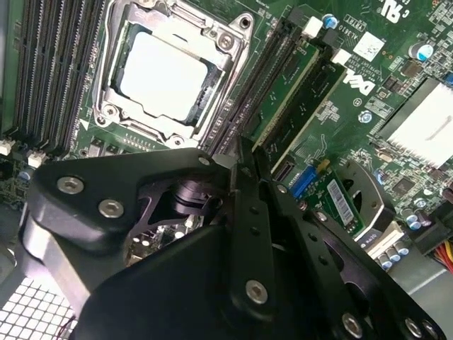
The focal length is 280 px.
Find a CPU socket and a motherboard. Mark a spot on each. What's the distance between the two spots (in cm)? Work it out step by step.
CPU socket: at (172, 64), depth ≈ 15.8 cm
Motherboard: at (316, 78), depth ≈ 15.5 cm
Difference in the image plane ≈ 8.1 cm
Depth difference = 15.8 − 15.5 = 0.3 cm
Total distance = √(difference in the image plane² + depth difference²) = √(8.1² + 0.3²) = 8.1 cm
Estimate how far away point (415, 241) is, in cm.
21.6
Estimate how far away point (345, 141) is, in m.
0.186
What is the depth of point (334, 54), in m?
0.143
